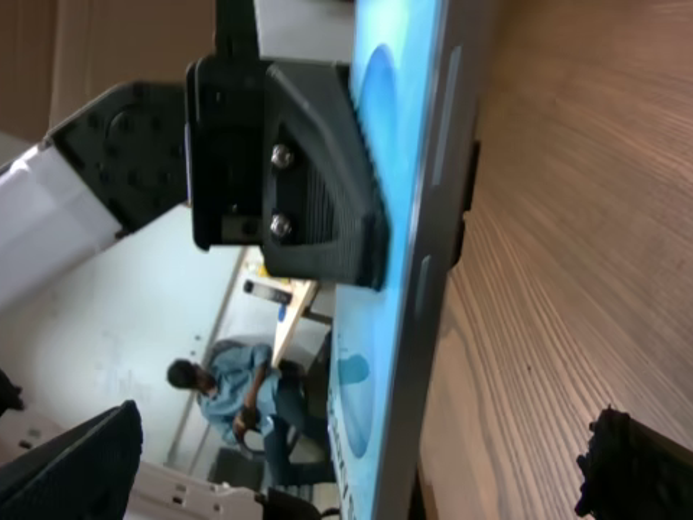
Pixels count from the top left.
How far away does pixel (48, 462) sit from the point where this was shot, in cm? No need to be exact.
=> 7 cm.
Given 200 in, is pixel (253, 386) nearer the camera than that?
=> Yes
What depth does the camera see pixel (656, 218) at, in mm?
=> Somewhere near 292 mm.
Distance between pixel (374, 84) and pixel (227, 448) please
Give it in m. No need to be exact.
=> Roughly 2.88 m.
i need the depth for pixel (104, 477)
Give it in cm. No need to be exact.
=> Close to 8 cm.
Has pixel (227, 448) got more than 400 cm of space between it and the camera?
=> No
